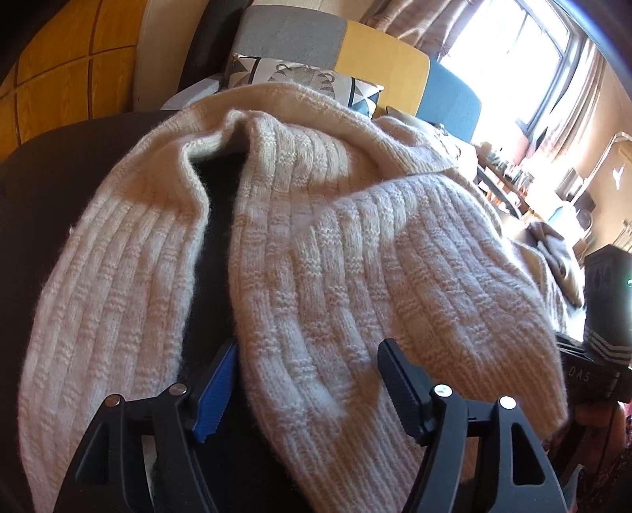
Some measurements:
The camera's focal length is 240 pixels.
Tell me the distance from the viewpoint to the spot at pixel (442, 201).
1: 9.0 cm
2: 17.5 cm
2
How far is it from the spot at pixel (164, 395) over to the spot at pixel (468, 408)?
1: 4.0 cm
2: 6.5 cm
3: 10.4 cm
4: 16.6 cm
3
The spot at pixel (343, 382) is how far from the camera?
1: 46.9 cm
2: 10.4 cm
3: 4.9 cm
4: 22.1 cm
2
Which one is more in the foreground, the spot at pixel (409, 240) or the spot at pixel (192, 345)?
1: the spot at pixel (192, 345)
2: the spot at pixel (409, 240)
1
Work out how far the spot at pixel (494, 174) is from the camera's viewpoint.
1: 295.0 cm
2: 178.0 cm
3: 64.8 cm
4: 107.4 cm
4
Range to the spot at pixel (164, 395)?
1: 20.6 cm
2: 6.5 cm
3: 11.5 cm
2
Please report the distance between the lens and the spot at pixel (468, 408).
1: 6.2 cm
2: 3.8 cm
1
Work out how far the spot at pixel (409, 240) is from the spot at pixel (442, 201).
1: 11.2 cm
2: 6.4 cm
2
